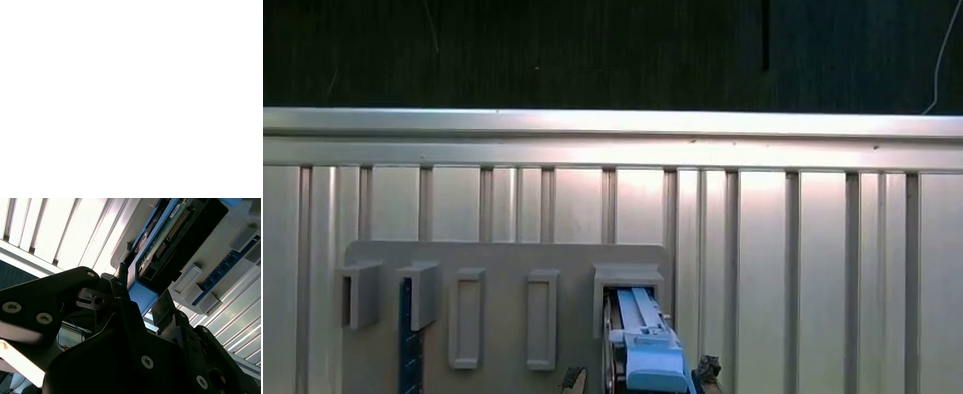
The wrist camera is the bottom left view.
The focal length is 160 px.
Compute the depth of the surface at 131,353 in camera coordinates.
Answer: 2.5 in.
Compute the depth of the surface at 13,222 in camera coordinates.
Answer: 9.5 in.
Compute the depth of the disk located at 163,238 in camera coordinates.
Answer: 4.3 in.
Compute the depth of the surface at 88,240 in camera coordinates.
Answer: 10.0 in.
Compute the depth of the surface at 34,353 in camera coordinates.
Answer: 2.4 in.
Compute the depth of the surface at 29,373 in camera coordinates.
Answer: 2.4 in.
